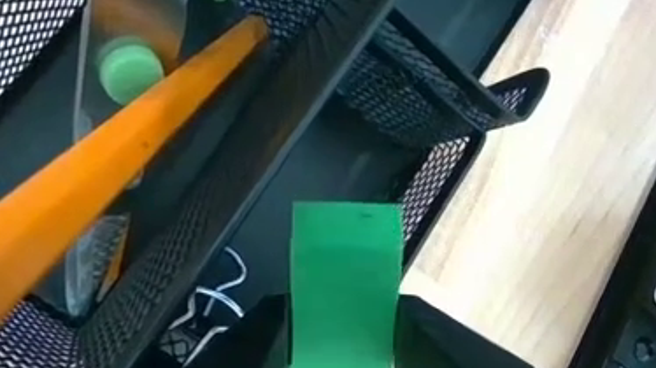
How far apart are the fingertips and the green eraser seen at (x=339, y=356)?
0.009 m
